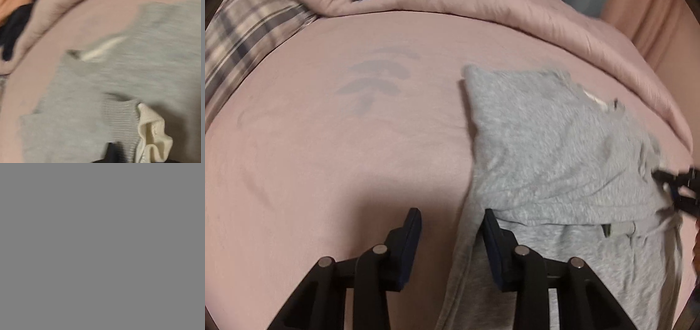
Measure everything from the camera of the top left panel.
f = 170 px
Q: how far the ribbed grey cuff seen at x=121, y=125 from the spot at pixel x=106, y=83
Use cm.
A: Approximately 5.9 centimeters
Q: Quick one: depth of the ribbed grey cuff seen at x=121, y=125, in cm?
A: Approximately 12.8 centimeters
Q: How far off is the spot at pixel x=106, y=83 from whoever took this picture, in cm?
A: Approximately 17.6 centimeters
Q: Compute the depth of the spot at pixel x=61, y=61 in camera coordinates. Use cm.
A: Approximately 26.6 centimeters
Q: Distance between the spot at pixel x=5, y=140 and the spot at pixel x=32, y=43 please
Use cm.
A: Approximately 32.5 centimeters
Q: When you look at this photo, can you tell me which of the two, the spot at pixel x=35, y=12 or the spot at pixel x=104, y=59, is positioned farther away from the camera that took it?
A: The spot at pixel x=35, y=12
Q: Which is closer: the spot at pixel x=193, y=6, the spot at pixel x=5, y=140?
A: The spot at pixel x=193, y=6
